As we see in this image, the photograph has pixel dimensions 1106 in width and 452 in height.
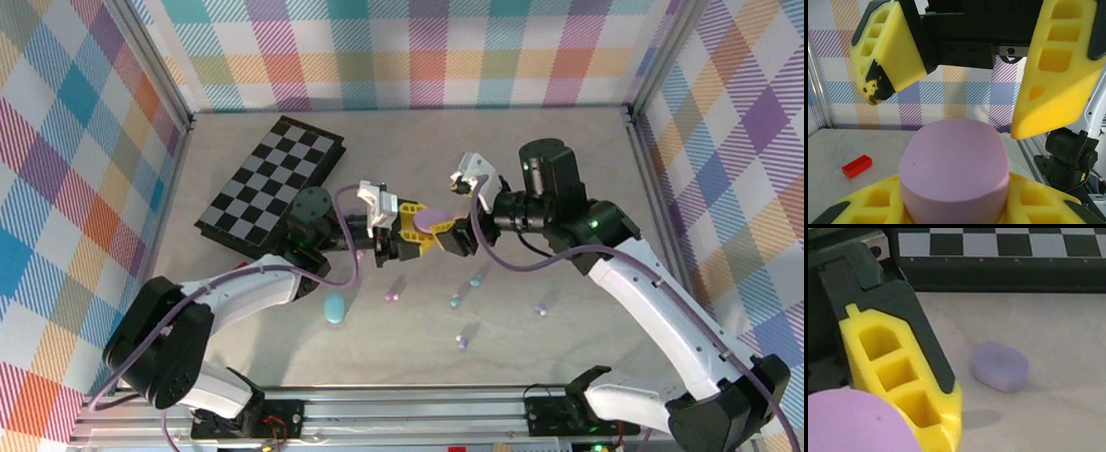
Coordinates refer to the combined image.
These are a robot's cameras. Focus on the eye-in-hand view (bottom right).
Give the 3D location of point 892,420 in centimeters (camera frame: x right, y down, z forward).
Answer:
(-1.6, 2.0, 11.0)

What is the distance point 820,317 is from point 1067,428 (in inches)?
13.13

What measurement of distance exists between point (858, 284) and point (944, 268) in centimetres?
38.1

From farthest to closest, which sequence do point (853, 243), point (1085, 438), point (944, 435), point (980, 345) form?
point (980, 345)
point (1085, 438)
point (853, 243)
point (944, 435)

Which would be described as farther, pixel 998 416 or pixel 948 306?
pixel 948 306

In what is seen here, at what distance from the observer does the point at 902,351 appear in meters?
0.131

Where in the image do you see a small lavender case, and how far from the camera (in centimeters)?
(1000, 366), 44.7 centimeters

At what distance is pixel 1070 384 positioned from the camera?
0.468 metres

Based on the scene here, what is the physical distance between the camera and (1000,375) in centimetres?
44.1

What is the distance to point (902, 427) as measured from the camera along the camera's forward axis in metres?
0.111

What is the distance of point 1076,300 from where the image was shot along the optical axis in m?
0.542

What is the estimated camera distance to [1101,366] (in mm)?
485

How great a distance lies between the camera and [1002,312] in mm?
526

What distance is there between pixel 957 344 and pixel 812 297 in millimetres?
351

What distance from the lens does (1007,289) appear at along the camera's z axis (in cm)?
53.9

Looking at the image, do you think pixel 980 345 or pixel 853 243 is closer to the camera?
pixel 853 243

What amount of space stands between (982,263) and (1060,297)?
104 millimetres

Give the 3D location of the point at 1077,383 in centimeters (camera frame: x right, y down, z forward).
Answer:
(12.3, 4.5, 47.0)
